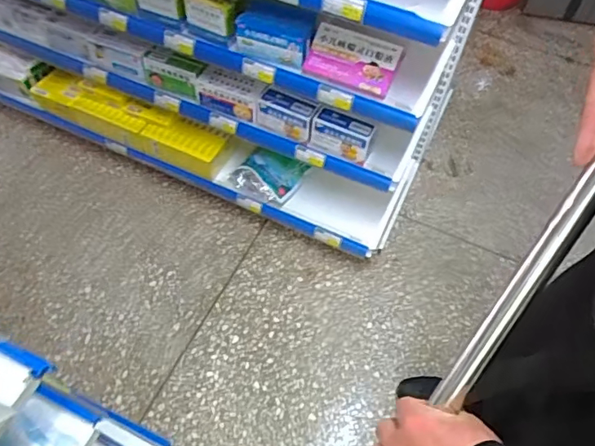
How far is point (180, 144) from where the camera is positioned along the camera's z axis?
1284mm

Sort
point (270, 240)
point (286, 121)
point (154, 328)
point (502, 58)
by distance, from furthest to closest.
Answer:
point (502, 58)
point (270, 240)
point (154, 328)
point (286, 121)

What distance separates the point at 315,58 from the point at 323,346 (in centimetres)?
67.7

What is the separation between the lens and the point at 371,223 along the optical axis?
4.187 feet

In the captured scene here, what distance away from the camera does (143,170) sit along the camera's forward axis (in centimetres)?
147.1

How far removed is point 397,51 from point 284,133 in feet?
1.048

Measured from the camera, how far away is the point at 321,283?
4.377ft

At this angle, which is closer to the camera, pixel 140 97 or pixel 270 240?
pixel 140 97

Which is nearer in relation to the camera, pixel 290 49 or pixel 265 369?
pixel 290 49

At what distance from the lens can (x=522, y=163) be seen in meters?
1.637

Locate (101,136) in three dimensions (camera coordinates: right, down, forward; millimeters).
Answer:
(-533, -236, 1365)

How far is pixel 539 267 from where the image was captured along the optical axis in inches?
15.49

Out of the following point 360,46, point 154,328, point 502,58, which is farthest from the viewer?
point 502,58

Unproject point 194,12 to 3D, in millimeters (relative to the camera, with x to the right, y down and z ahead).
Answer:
(-199, -409, 962)

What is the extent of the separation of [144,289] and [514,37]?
184.3cm

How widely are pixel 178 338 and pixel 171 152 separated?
0.472 metres

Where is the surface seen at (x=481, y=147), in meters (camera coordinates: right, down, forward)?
(0.616, -0.255, 1.681)

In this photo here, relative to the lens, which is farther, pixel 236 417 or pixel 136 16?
pixel 236 417

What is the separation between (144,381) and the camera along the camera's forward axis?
3.860ft

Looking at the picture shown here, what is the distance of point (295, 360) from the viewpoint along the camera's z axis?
1.220 meters

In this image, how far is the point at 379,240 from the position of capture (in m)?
1.268

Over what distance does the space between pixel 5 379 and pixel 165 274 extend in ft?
2.833

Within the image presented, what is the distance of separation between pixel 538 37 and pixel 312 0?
1.723 metres
